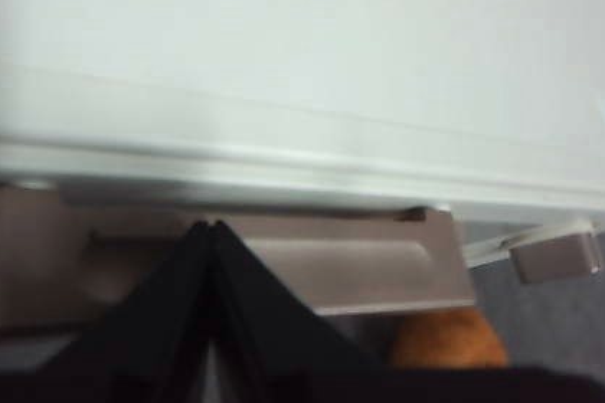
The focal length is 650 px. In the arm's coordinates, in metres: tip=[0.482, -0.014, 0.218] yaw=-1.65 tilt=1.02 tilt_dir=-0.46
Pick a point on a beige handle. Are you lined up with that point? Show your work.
Beige handle: at (342, 255)
Going straight down, the gripper lands at: (213, 268)
Gap right in the image ≈ 0.038 m
Gap up in the image ≈ 0.011 m
Image right, in the arm's axes = (cos(yaw), sin(yaw)) = (cos(-1.65), sin(-1.65)) = (-0.079, -0.997)
Image up, in the arm's axes = (-sin(yaw), cos(yaw)) = (0.997, -0.079)
Move = gap right × image right + gap up × image up = 0.038 × (-0.079, -0.997) + 0.011 × (0.997, -0.079) = (0.008, -0.039) m
Target = tip + move = (0.482, -0.014) + (0.008, -0.039) = (0.490, -0.053) m
Length of the move = √(0.008² + (-0.039)²) = 0.040 m
Lined up (within 0.02 m)? 0.040 ≥ 0.02, so no
